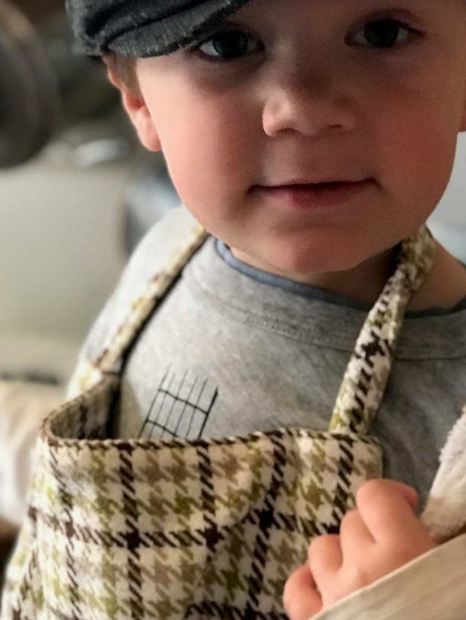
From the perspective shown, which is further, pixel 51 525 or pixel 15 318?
pixel 15 318

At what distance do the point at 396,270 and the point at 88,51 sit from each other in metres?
0.17

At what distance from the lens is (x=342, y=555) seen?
1.53 feet

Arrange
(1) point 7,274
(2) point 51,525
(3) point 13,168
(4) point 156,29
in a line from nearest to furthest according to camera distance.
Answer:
(4) point 156,29 → (2) point 51,525 → (3) point 13,168 → (1) point 7,274

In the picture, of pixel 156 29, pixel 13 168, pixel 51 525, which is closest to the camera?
pixel 156 29

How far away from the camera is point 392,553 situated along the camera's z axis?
451 mm

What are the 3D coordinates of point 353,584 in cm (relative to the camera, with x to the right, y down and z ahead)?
(5, 11, 45)

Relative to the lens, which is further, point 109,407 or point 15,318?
point 15,318

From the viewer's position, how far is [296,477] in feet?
1.64

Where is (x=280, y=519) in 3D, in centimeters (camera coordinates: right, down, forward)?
(2, 9, 51)

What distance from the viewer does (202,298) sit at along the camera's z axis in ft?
1.88

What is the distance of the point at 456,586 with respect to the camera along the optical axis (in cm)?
45

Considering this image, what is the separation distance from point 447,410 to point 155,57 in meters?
0.20

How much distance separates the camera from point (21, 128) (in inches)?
43.8

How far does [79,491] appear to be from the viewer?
0.51m

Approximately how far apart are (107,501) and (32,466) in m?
0.19

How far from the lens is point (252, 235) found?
48cm

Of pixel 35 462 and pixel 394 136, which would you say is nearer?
pixel 394 136

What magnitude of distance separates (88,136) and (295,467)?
82cm

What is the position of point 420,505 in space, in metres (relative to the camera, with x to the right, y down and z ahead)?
(0.08, 0.09, 0.51)

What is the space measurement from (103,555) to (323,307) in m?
0.15

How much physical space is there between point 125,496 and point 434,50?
233 millimetres

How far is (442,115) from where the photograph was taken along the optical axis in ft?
1.53
